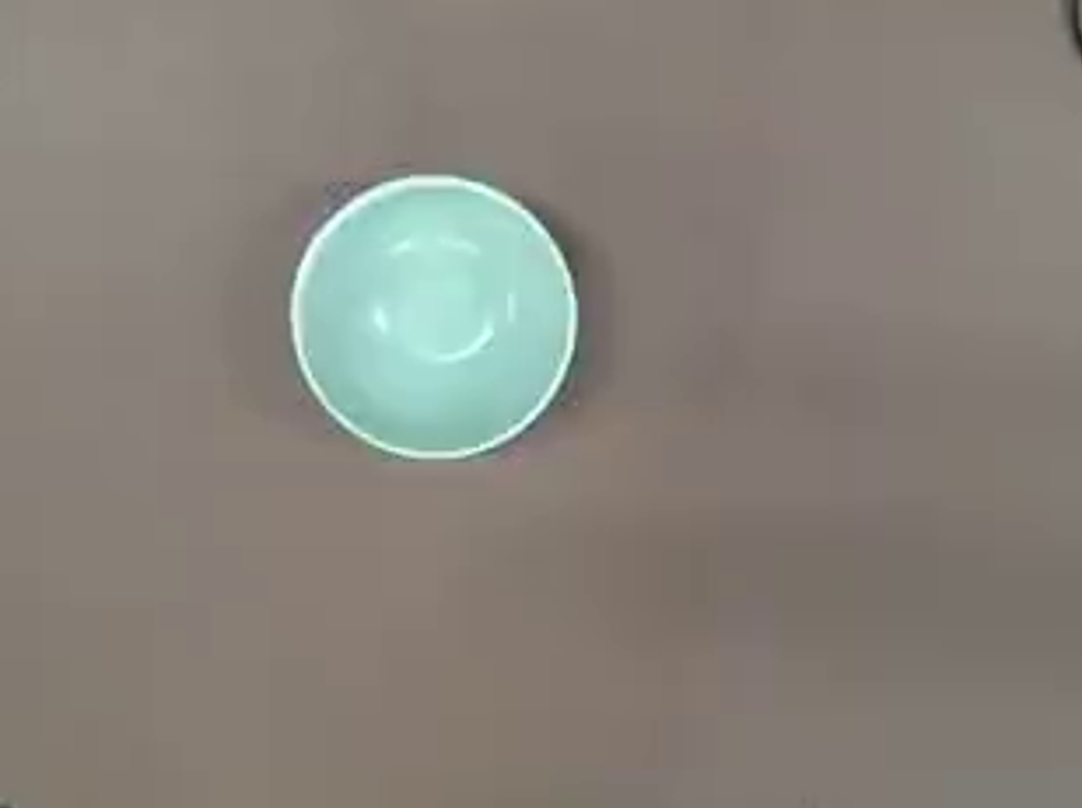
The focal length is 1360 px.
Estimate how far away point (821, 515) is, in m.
0.643
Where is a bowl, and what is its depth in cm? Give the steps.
Position in the image: (432, 320)
Edges: (288, 318), (579, 318)
Size in the image = 579 - 288 = 291 px
True size ≈ 12.7 cm
Distance = focal length · true size / size in the image = 1360 · 12.7 / 291 = 59.4 cm
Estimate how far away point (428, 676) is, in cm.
65.6
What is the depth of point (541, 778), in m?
0.662
